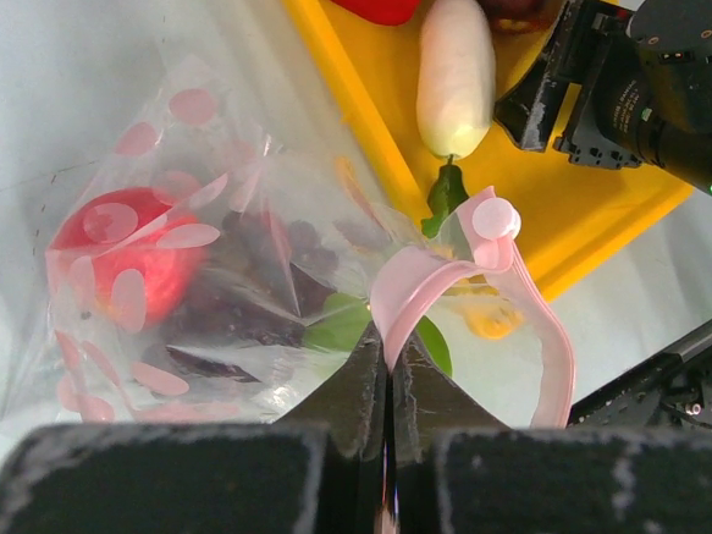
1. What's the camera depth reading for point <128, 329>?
0.303 m
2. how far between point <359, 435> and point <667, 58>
0.224 m
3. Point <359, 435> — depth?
0.074 m
